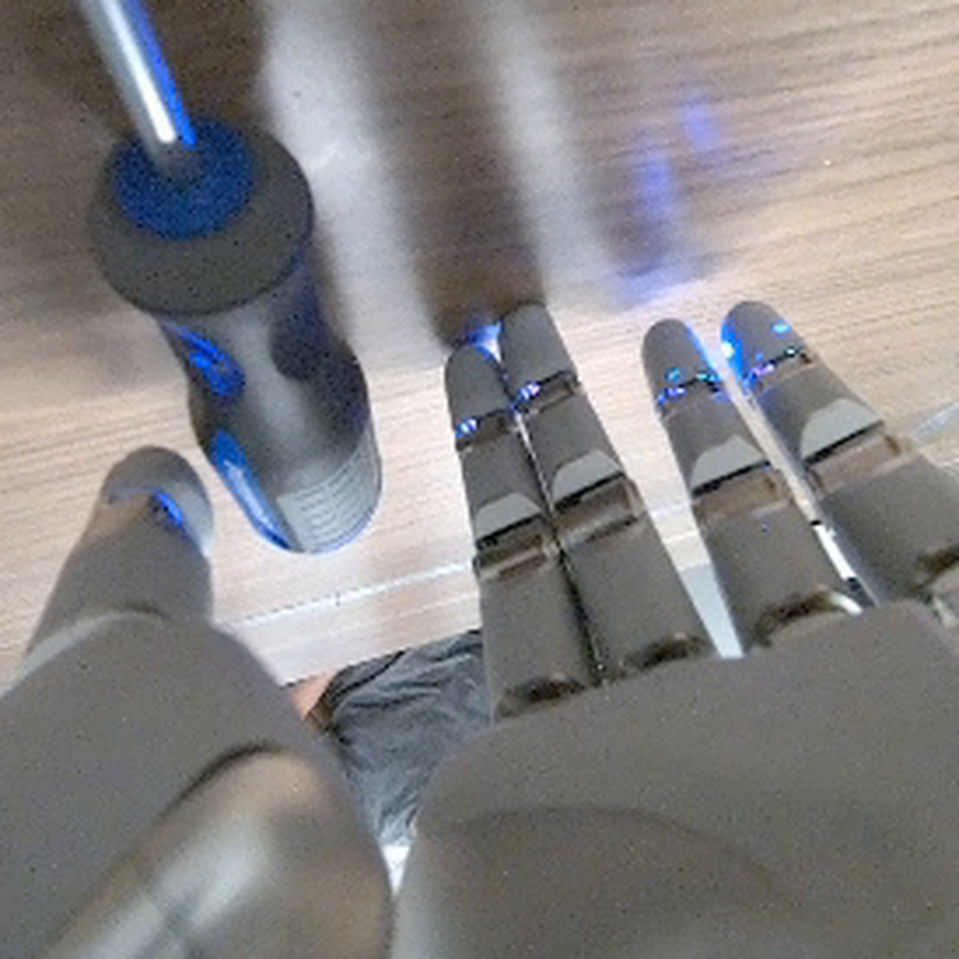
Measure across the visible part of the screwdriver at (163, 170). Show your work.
True size ≈ 2.2 cm
Opposite edges: (99, 189), (270, 139)
Apparent size = √((270 − 99)² + (189 − 139)²) = 178 px
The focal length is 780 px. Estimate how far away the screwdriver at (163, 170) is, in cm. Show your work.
Distance = focal length × true size ÷ apparent size = 780 × 2.2 ÷ 178 = 9.6 cm
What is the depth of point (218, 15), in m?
0.10
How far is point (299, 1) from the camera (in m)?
0.10
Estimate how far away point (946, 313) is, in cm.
27.2
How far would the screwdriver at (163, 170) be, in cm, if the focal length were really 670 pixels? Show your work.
Distance = focal length × true size ÷ apparent size = 670 × 2.2 ÷ 178 = 8.3 cm
